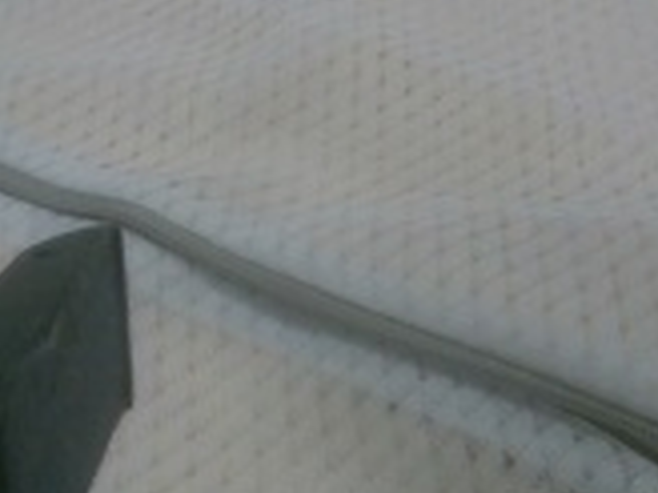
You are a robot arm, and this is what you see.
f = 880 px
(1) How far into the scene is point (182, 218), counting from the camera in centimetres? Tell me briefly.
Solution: Its depth is about 18.9 cm.
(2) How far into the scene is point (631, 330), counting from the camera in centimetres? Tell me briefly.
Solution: Its depth is about 16.9 cm.
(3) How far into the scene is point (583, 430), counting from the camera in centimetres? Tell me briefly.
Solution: Its depth is about 16.0 cm.
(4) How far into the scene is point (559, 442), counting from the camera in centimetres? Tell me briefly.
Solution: Its depth is about 16.0 cm.
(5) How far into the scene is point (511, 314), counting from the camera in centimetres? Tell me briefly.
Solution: Its depth is about 17.2 cm.
